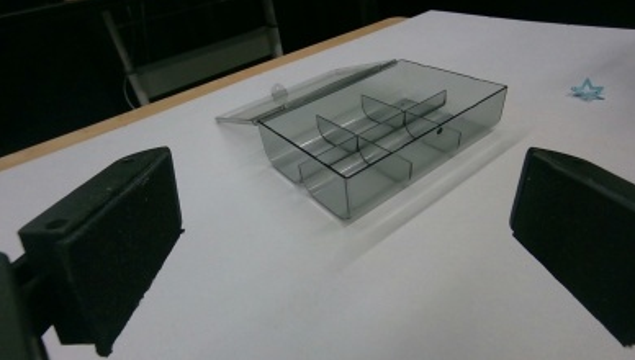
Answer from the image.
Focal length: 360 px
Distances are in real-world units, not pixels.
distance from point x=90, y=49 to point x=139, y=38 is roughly 0.22 m
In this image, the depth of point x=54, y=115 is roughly 1.66 m.
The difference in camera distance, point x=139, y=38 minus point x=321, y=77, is 1.15 m.
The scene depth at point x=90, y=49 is 1.60 m.
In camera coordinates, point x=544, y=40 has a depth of 0.51 m.
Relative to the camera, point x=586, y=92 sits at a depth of 0.37 m.
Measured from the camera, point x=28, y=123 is 1.63 m away.
